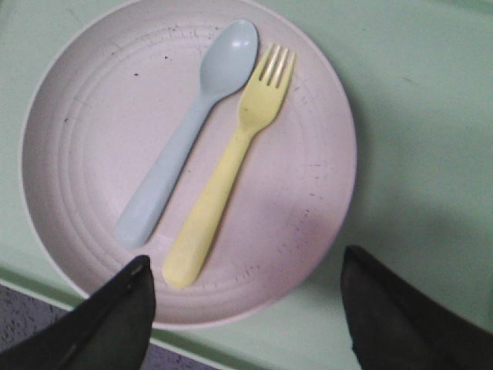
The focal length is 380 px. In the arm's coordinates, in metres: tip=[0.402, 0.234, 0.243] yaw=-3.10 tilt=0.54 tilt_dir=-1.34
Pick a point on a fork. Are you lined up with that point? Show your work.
Fork: pixel (263, 98)
Where the gripper would land: (273, 261)
Offset right in the picture ≈ -0.003 m
Offset up in the picture ≈ 0.100 m
Picture right, in the arm's axes = (cos(yaw), sin(yaw)) = (cos(-3.10), sin(-3.10)) = (-0.999, -0.042)
Picture up, in the arm's axes = (-sin(yaw), cos(yaw)) = (0.042, -0.999)
Move = offset right × picture right + offset up × picture up = -0.003 × (-0.999, -0.042) + 0.100 × (0.042, -0.999) = (0.007, -0.100) m
Target = tip + move = (0.402, 0.234) + (0.007, -0.100) = (0.409, 0.134) m
Distance to move = √(0.007² + (-0.100)²) = 0.100 m
Lined up (within 0.02 m)? 0.100 ≥ 0.02, so no
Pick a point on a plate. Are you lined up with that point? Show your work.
Plate: pixel (112, 98)
Where the gripper would land: (273, 261)
Offset right in the picture ≈ -0.103 m
Offset up in the picture ≈ 0.106 m
Picture right, in the arm's axes = (cos(yaw), sin(yaw)) = (cos(-3.10), sin(-3.10)) = (-0.999, -0.042)
Picture up, in the arm's axes = (-sin(yaw), cos(yaw)) = (0.042, -0.999)
Move = offset right × picture right + offset up × picture up = -0.103 × (-0.999, -0.042) + 0.106 × (0.042, -0.999) = (0.107, -0.102) m
Target = tip + move = (0.402, 0.234) + (0.107, -0.102) = (0.509, 0.132) m
Distance to move = √(0.107² + (-0.102)²) = 0.148 m
Lined up (within 0.02 m)? 0.148 ≥ 0.02, so no
